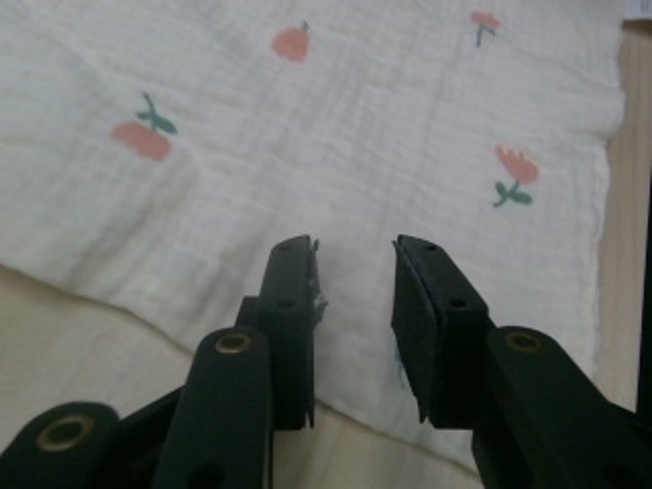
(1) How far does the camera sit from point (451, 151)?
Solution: roughly 169 mm
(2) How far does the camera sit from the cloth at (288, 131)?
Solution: roughly 156 mm
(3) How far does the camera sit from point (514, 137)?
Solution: roughly 180 mm
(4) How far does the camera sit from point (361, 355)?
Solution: roughly 127 mm
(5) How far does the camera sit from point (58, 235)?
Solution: roughly 122 mm
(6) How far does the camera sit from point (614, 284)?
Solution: roughly 159 mm
